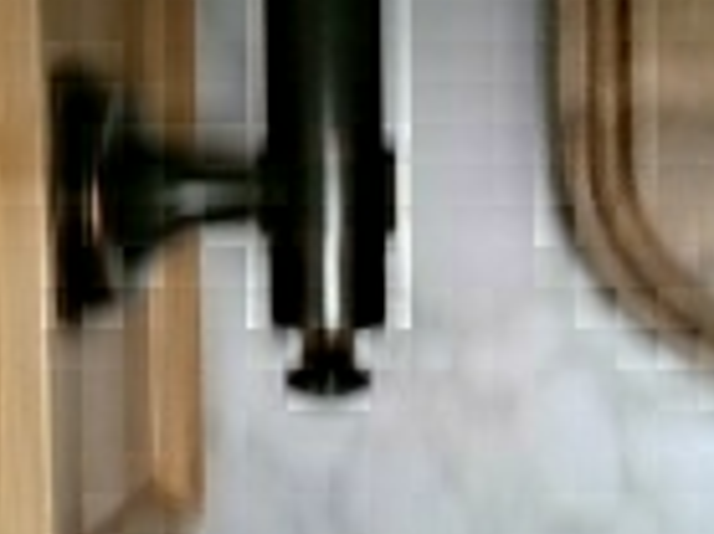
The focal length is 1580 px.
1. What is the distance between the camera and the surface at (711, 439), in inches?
The depth is 14.5 inches.
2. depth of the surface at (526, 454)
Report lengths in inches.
The camera is 14.7 inches from the surface at (526, 454).
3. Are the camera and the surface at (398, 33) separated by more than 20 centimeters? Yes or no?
yes
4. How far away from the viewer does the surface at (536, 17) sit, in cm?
Its depth is about 36.5 centimeters.
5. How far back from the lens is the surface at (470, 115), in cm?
The surface at (470, 115) sits about 36.8 centimeters away.
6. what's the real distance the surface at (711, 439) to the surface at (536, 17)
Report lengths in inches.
Best guess: 4.1 inches.
